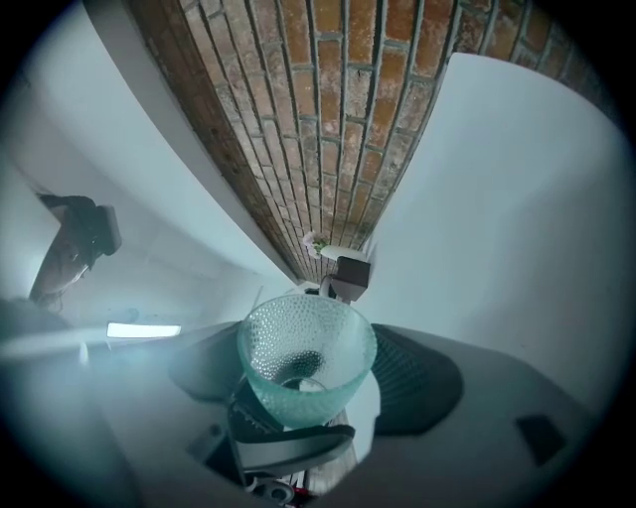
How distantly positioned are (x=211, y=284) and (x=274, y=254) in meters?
2.173

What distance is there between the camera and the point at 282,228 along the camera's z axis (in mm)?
954

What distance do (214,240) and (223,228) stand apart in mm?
547

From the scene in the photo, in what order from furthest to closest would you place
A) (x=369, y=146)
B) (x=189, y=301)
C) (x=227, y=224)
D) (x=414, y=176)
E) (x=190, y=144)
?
(x=189, y=301), (x=227, y=224), (x=190, y=144), (x=369, y=146), (x=414, y=176)

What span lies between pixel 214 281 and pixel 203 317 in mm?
805

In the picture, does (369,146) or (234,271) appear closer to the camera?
(369,146)

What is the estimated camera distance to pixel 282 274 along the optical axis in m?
1.824

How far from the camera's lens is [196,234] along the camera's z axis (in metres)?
1.328

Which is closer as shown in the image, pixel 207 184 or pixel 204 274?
pixel 207 184

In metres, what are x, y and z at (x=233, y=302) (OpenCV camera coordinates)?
(-1.527, 0.954, 2.632)

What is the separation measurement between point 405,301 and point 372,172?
361mm

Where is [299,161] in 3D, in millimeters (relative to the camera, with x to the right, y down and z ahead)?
(-41, -296, 441)

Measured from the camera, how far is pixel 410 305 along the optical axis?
193 millimetres

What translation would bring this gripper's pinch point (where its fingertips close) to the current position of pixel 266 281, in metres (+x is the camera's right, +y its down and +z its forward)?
(-0.842, 0.481, 2.606)

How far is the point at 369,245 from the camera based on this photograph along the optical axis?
2.107 ft

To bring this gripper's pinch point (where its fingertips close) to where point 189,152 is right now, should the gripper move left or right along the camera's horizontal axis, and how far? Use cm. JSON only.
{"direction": "left", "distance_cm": 41.4}

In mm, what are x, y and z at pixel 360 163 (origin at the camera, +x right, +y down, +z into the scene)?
(135, -254, 379)

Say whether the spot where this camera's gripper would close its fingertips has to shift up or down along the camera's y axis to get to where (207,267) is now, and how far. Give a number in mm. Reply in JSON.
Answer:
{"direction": "down", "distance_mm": 219}

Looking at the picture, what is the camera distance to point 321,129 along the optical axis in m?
0.322

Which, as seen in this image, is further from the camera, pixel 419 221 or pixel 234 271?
pixel 234 271

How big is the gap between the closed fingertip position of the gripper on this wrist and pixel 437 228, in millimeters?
211

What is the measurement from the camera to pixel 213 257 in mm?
2542

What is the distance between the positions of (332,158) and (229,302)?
3066 millimetres

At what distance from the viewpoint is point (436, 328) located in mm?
122

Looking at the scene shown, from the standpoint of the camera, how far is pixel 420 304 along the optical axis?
0.169 m

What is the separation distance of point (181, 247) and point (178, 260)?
0.202 m

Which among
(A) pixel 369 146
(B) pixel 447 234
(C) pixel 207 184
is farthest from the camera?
(C) pixel 207 184
